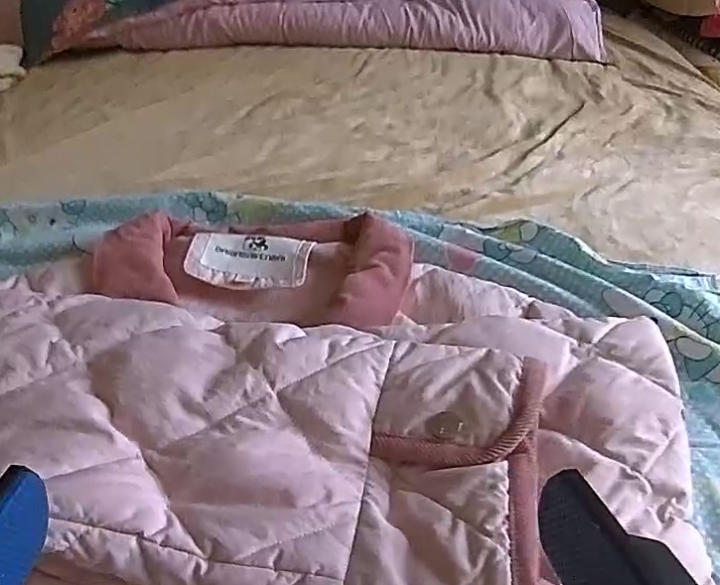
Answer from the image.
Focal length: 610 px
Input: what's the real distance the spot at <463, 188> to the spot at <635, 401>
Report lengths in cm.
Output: 35.5 cm
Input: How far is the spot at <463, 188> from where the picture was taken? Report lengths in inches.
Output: 24.3 in
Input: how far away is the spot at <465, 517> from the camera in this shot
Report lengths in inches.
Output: 9.4 in
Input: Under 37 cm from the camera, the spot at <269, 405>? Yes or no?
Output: yes
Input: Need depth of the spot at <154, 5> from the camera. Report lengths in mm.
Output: 1053 mm
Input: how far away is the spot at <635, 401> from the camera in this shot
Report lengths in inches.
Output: 12.1 in
